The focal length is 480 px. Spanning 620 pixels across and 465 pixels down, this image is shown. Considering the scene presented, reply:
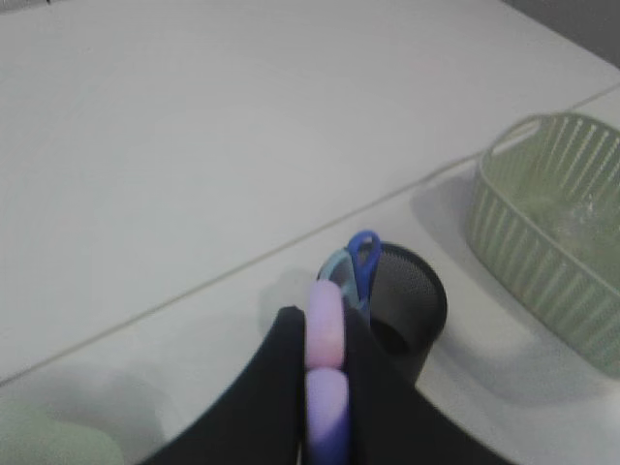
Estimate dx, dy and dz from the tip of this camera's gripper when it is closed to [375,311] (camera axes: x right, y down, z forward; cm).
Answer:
(4.9, 4.4, 26.0)

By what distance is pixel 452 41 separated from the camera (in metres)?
0.701

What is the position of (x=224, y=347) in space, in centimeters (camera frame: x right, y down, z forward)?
(-7.0, 10.5, 38.3)

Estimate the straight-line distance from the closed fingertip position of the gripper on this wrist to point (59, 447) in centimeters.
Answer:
25.9

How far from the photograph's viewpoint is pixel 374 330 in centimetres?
38.1

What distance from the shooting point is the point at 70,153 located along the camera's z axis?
20.64 inches

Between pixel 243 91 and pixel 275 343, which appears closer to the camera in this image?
pixel 275 343

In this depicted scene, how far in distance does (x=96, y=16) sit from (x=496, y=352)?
0.705m

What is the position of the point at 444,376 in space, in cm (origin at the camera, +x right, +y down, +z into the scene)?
(10.3, 12.4, 37.1)

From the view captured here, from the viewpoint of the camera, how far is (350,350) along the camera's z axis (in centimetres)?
9.5

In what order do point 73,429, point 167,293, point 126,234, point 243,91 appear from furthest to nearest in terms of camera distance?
point 243,91
point 126,234
point 167,293
point 73,429

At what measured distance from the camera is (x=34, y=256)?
43.6 cm

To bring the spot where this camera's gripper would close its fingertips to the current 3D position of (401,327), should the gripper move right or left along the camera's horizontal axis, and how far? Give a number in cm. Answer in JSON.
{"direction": "right", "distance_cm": 6.8}

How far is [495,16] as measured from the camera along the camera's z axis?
75.1 cm

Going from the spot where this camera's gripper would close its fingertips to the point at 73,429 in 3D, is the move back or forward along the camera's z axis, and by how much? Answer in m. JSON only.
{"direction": "forward", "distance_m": 0.175}

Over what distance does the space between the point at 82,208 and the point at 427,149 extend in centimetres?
37.2

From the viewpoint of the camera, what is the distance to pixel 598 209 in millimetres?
458

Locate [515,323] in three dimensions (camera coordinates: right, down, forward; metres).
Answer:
(0.172, 0.089, 0.402)

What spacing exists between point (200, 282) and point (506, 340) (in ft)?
0.862

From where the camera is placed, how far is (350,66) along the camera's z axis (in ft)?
2.139

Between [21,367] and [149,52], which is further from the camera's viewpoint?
[149,52]

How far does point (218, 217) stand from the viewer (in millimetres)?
471

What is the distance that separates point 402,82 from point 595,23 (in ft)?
2.594

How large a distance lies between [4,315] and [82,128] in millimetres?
240

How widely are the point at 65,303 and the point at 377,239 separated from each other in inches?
10.75

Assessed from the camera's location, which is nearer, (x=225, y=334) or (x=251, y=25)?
(x=225, y=334)

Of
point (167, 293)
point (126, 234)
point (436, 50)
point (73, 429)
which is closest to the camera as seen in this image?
point (73, 429)
